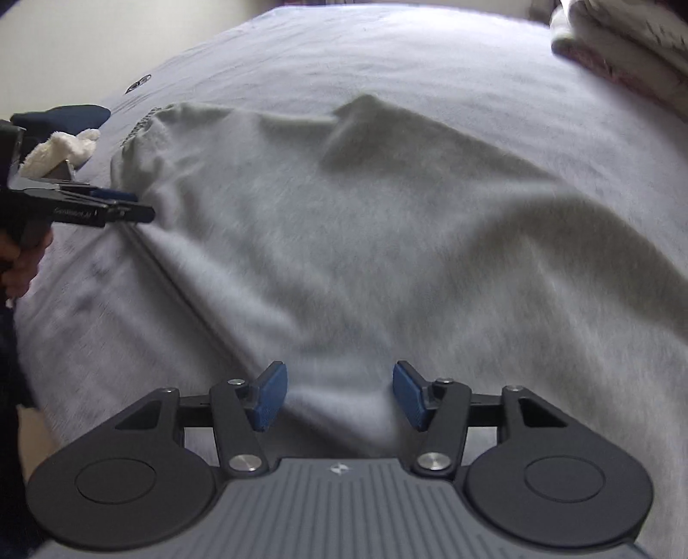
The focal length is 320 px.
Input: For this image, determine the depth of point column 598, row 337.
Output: 5.6 inches
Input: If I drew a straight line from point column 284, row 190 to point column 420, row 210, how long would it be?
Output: 4.3 inches
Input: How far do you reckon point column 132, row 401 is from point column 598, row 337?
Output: 11.4 inches
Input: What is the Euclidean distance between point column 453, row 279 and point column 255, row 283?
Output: 4.8 inches
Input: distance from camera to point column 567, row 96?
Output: 13.3 inches
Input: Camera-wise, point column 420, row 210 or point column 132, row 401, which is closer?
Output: point column 132, row 401
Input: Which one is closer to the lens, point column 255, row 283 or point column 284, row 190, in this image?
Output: point column 255, row 283
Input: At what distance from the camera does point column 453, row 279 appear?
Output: 7.1 inches
